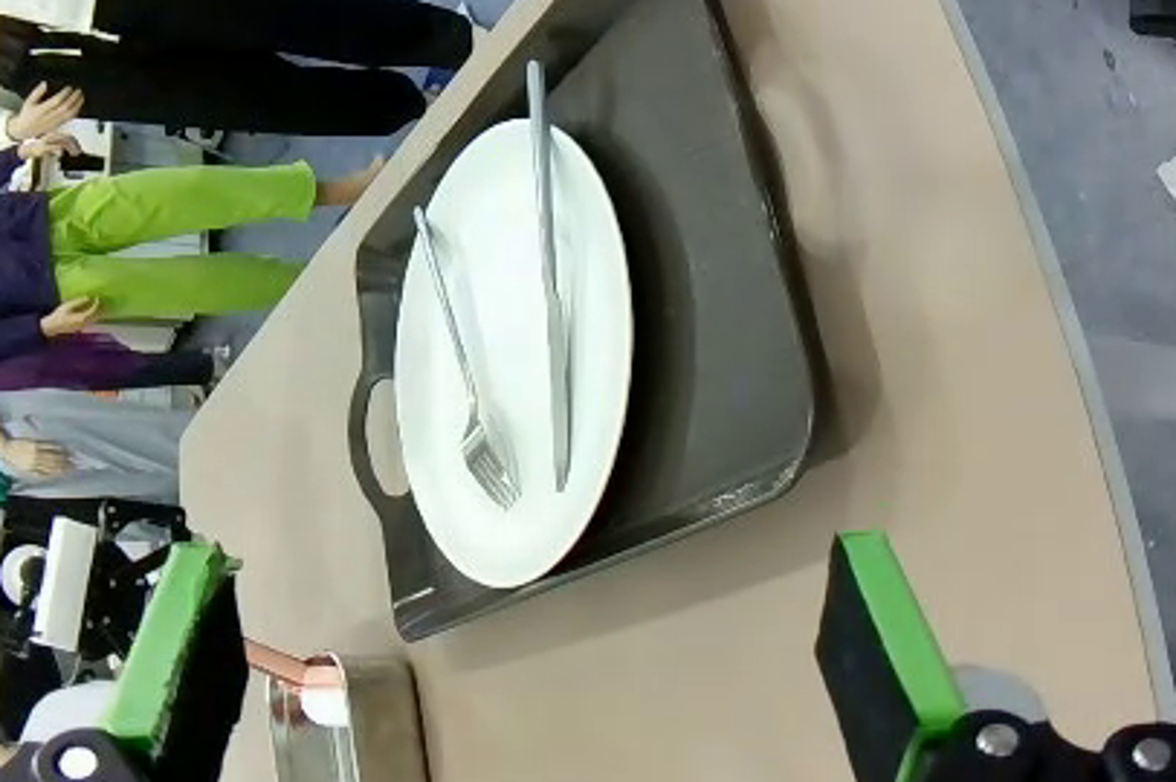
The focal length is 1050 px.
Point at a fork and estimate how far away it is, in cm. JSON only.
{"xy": [485, 461], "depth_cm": 60.1}
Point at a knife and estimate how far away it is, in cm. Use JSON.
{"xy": [537, 79], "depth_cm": 53.8}
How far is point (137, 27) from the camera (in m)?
1.992
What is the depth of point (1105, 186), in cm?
120.2
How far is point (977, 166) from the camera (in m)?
0.351
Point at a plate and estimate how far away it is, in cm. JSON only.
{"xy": [479, 209], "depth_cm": 62.4}
